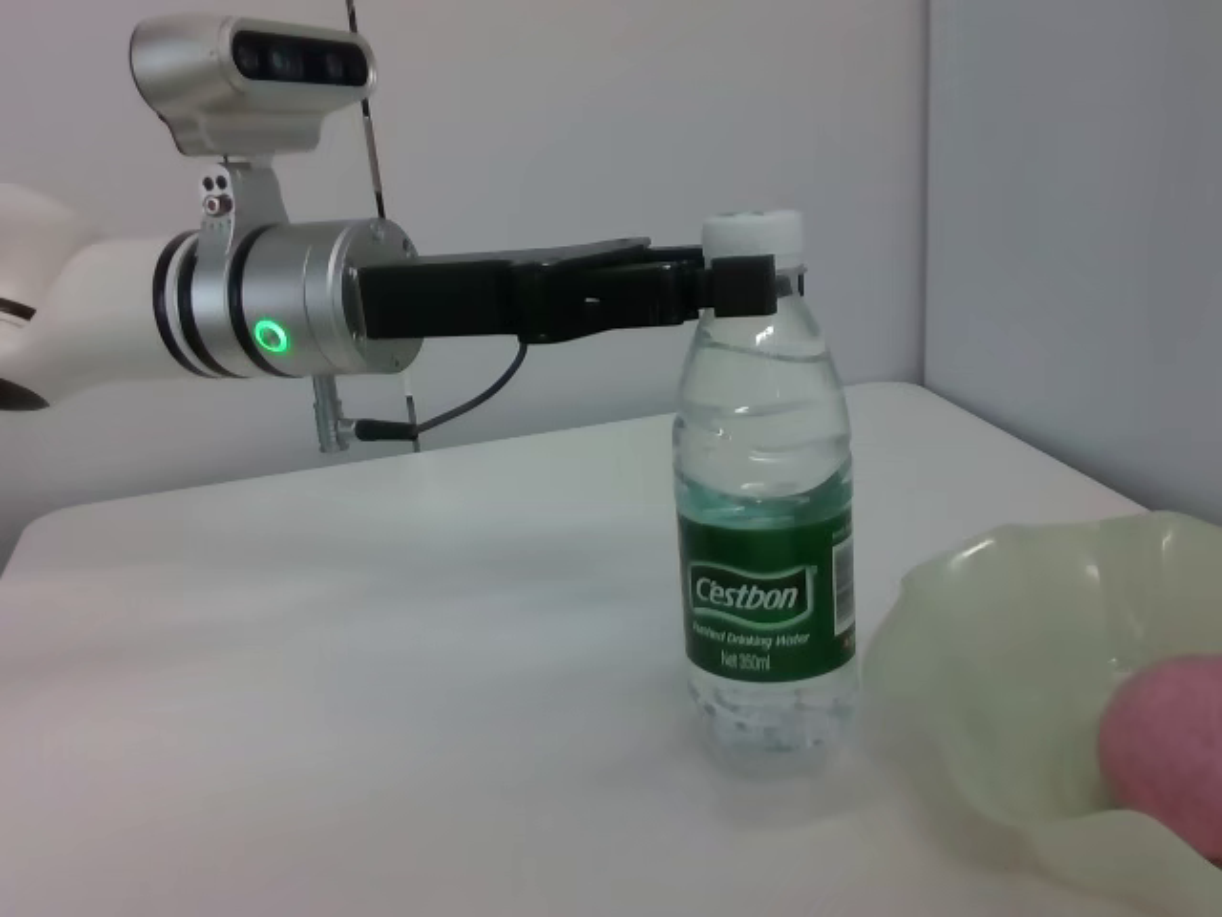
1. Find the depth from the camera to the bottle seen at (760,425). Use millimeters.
It's 347 millimeters away.
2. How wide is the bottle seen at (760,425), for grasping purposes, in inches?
The bottle seen at (760,425): about 2.1 inches.
